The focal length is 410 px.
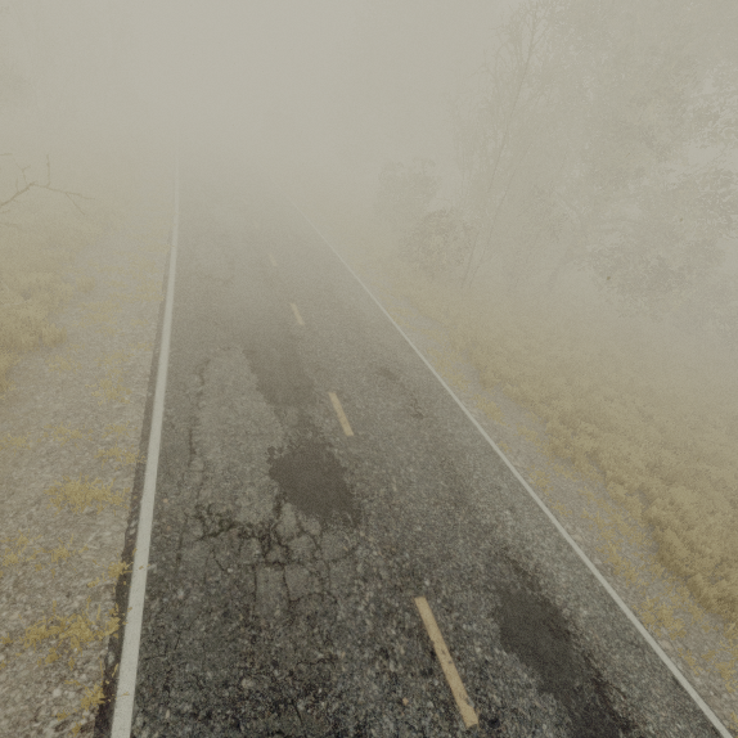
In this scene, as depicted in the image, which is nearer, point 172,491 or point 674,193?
point 172,491

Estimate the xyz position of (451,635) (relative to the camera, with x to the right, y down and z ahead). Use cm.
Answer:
(112, 360, 546)

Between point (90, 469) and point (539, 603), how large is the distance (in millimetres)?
7394

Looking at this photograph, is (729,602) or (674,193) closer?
(729,602)

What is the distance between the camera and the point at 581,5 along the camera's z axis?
17.2 meters

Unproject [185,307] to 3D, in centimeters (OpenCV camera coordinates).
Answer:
(-518, -171, 1159)

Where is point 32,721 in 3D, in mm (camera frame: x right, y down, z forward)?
(-3313, 3482, 3901)

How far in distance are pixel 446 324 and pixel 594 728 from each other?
12741 millimetres

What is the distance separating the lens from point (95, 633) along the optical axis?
4.63m

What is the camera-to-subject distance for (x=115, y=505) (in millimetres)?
6042

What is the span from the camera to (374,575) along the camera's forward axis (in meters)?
5.93

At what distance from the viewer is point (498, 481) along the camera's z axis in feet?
28.3

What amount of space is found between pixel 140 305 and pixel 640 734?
43.5ft

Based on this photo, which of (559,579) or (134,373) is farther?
(134,373)

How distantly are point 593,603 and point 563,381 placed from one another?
901cm

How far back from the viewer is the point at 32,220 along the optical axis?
13.7 metres

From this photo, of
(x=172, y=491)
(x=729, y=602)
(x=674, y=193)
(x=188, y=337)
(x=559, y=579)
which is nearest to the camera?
(x=172, y=491)

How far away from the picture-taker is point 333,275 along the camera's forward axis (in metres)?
17.2

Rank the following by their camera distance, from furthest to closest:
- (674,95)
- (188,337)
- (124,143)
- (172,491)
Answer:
(124,143), (674,95), (188,337), (172,491)

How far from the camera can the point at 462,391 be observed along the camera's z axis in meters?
12.0

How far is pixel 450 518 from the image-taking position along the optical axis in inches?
287

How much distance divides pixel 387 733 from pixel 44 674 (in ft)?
12.2
